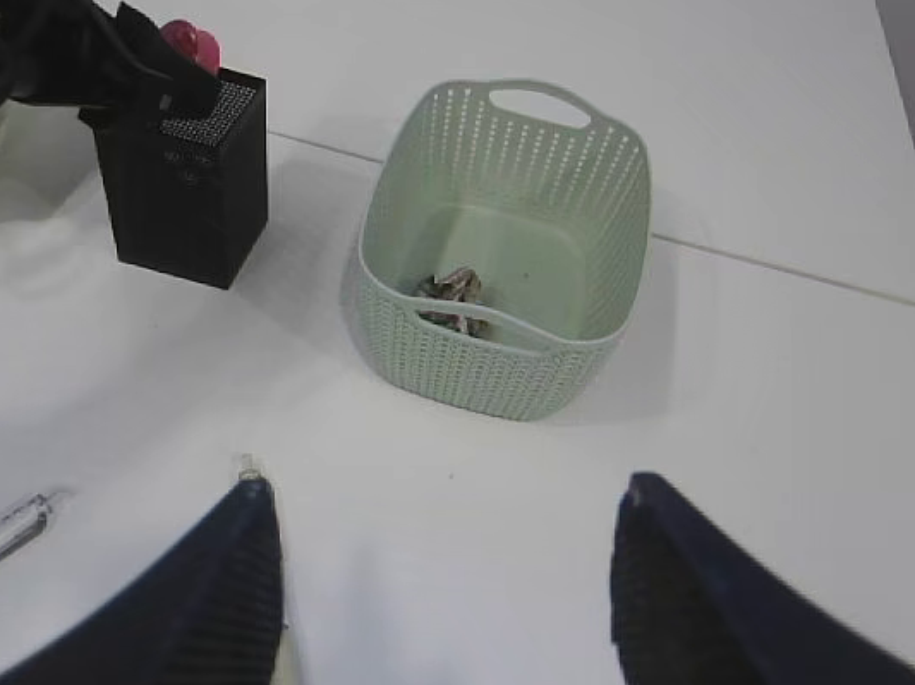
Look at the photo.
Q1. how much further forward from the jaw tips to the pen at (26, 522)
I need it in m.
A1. 0.229

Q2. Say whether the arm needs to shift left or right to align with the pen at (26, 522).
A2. left

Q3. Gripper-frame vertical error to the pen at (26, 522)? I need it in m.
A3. down 0.177

